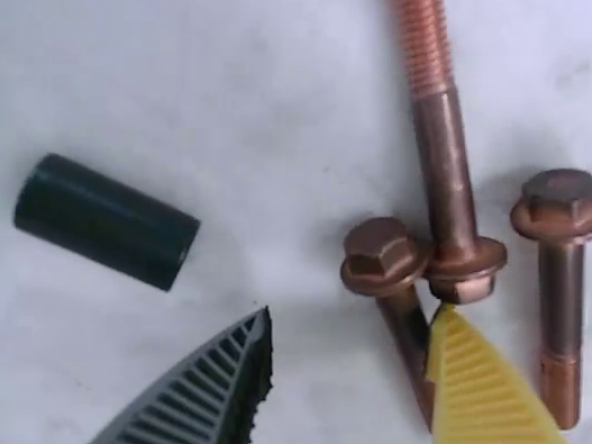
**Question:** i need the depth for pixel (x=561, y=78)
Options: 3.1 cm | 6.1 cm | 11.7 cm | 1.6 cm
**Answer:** 11.7 cm

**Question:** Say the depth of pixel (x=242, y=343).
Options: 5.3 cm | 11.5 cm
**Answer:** 11.5 cm

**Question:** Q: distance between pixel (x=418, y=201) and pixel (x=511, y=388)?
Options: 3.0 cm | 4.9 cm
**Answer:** 4.9 cm

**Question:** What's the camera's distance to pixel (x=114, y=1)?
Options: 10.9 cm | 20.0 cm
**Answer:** 10.9 cm

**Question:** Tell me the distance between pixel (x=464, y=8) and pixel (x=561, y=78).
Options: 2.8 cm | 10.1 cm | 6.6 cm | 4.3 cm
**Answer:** 2.8 cm

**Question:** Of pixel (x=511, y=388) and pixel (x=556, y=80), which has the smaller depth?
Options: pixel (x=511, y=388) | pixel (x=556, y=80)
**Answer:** pixel (x=511, y=388)

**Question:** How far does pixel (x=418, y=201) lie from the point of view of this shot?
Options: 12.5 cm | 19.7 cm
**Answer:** 12.5 cm

